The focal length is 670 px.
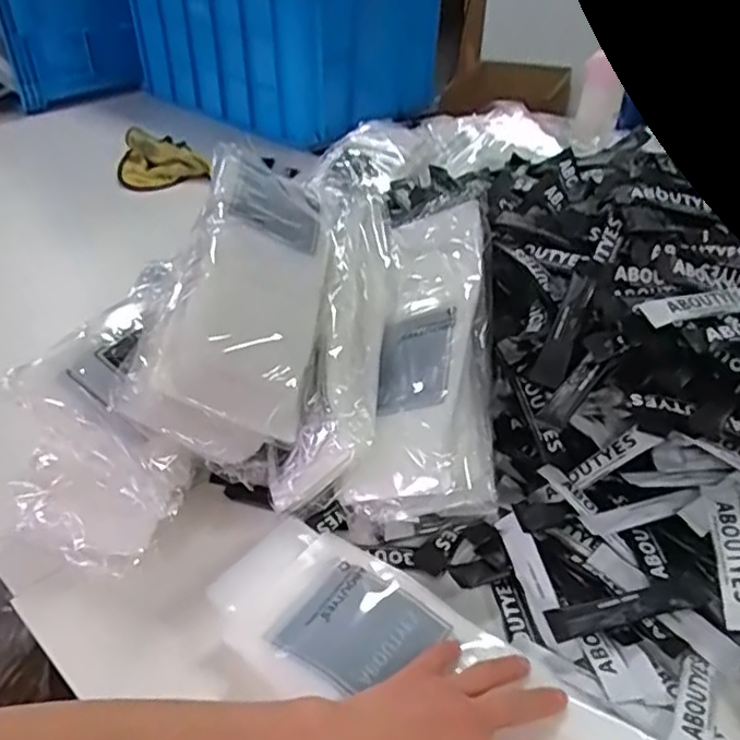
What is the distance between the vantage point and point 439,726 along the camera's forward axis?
35.0cm

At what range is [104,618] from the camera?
1.631ft

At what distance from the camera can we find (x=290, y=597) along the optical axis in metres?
0.463

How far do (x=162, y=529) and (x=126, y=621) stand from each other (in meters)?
0.078

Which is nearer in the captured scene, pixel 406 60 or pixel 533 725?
pixel 533 725

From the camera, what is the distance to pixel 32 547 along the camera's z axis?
52.8 cm

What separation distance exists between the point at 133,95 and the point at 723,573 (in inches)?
65.65

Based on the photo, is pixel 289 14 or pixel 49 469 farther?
pixel 289 14

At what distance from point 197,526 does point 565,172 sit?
53.2cm

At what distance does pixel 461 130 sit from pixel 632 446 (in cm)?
81.3

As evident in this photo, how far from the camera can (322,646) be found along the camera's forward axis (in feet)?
1.430

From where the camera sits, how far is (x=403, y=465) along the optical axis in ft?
1.771

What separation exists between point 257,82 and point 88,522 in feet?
3.697

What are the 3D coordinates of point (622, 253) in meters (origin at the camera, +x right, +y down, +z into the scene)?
(0.220, -0.098, 0.622)

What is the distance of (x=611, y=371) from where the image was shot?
548mm

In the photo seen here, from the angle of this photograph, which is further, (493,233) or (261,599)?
(493,233)

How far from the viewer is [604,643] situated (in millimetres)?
458

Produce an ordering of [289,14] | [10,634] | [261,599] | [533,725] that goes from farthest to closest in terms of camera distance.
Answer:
[289,14]
[10,634]
[261,599]
[533,725]

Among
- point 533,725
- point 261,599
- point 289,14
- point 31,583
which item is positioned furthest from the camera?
point 289,14

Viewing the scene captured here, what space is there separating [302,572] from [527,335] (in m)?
0.269

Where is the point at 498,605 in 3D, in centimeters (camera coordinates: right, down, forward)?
(9.8, 18.1, 50.1)

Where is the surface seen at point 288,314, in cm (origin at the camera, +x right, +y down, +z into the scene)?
(-6.7, -4.3, 55.2)

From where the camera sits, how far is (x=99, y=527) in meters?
0.520
